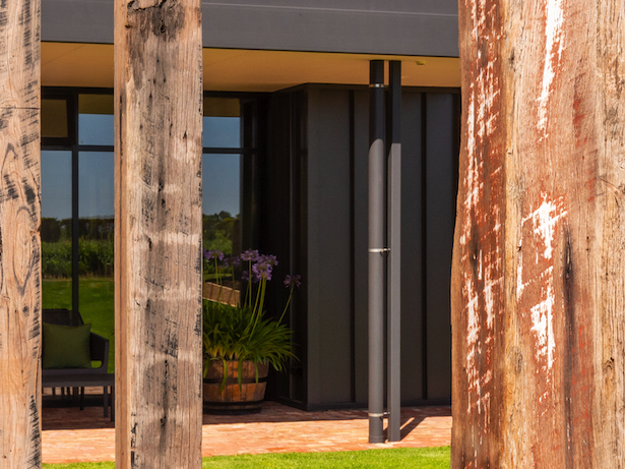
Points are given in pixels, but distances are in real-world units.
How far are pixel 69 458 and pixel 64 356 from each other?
2.26 metres

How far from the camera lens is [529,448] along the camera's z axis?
4.07 feet

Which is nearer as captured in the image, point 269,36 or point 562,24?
point 562,24

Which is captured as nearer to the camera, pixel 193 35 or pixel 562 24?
pixel 562 24

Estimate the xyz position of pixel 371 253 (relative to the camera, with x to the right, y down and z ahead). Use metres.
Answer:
(0.48, 0.16, 8.38)

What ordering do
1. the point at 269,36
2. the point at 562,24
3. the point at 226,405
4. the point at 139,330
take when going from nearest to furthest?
1. the point at 562,24
2. the point at 139,330
3. the point at 269,36
4. the point at 226,405

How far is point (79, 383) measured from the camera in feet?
30.4

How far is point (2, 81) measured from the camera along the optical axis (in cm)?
332

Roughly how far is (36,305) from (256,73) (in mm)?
6508

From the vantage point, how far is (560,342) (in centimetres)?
125

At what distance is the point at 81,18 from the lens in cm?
743

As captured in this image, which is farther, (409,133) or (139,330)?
(409,133)

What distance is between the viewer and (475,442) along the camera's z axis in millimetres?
1301

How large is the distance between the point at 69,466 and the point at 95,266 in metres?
3.64

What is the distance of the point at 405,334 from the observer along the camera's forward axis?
1070 centimetres

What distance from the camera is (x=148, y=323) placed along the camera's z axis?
6.80ft

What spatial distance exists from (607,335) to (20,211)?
252 centimetres

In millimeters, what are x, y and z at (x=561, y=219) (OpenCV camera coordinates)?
(299, -18, 1257)

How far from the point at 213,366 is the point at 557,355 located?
898cm

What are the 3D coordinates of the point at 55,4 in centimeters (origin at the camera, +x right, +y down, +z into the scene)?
(-185, -165, 737)

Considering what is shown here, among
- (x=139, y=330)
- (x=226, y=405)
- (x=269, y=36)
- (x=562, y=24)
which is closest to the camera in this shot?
(x=562, y=24)

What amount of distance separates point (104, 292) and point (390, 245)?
12.0ft

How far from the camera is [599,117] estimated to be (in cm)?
127
